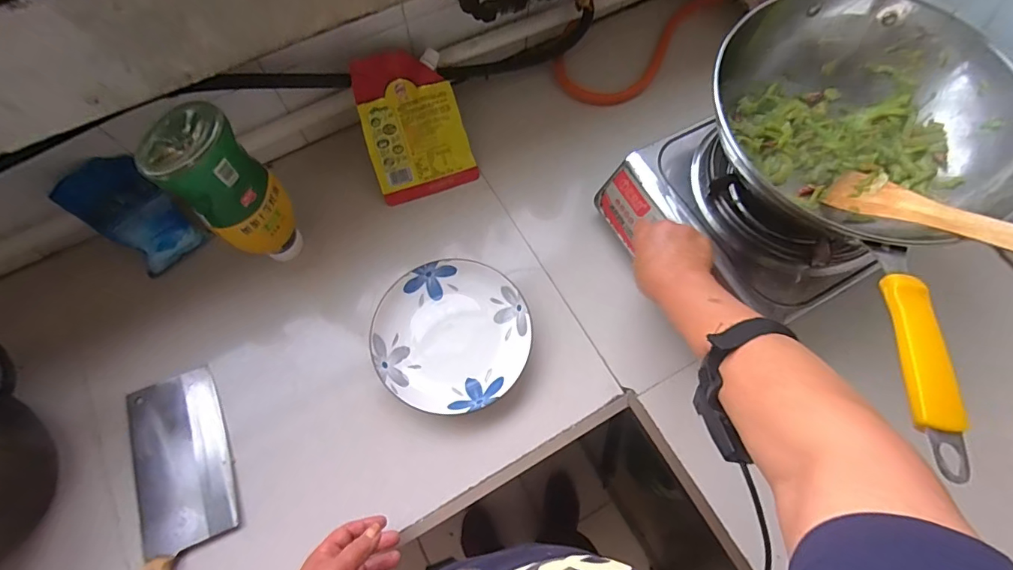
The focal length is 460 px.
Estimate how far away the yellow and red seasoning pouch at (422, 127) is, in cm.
66.3
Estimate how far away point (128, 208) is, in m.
0.583
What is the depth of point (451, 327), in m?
0.587
